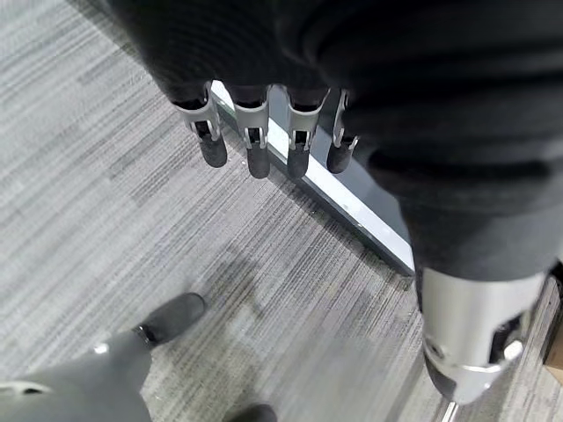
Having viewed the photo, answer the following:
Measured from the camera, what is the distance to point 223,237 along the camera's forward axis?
565mm

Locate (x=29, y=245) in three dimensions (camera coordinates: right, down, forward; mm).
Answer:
(-461, 34, 491)

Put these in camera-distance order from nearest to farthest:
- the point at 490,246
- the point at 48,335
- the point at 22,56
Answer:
the point at 490,246, the point at 48,335, the point at 22,56

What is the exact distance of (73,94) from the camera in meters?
0.55

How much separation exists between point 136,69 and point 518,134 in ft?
2.33

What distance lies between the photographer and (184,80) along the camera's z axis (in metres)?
0.09

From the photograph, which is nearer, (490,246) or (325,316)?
(490,246)

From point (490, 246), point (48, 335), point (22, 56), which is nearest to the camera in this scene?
point (490, 246)

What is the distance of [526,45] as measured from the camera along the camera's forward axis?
1.91 inches

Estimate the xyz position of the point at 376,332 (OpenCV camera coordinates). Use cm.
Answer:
(19.4, 23.1, 60.0)

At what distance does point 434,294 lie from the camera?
93 millimetres

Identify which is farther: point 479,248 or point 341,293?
point 341,293

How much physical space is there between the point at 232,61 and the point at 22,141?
0.66m

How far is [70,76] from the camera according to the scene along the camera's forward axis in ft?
1.81

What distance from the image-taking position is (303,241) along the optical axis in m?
0.60

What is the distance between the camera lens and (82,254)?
50.7 cm

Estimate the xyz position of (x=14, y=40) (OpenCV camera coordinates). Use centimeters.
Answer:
(-54.5, -37.2, 53.6)

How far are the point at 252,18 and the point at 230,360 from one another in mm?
574

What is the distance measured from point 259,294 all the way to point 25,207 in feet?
1.50

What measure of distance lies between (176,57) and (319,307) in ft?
1.84

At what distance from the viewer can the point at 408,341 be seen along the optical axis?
61.0 cm

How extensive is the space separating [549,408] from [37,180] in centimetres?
122.8
